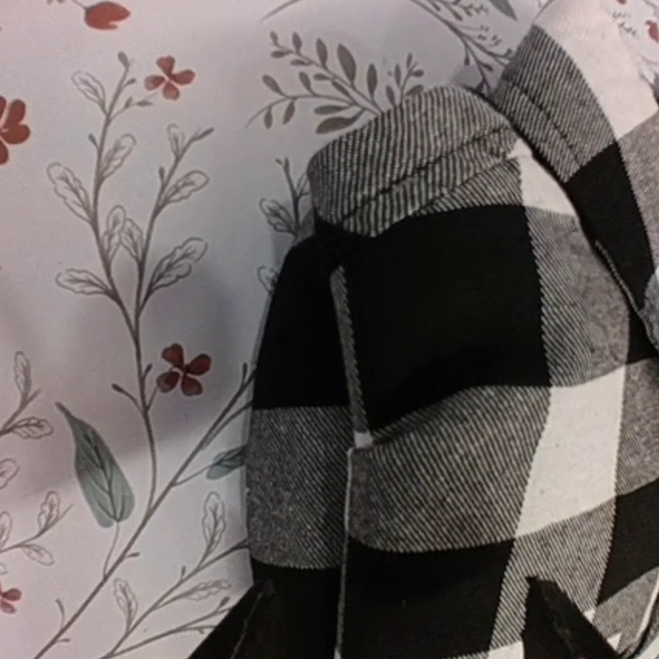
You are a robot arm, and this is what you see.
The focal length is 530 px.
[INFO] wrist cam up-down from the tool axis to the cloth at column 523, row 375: Up by 4 cm
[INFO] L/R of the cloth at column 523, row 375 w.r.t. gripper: Right
